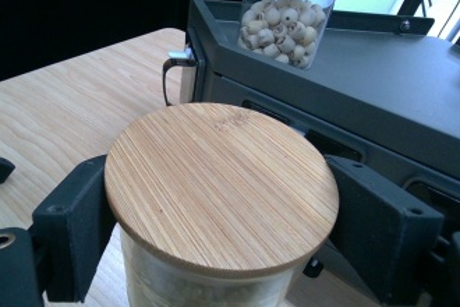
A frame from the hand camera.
[request] Edge to edge, how wide is the lid at (220, 189)?
[reply] ~6.2 cm
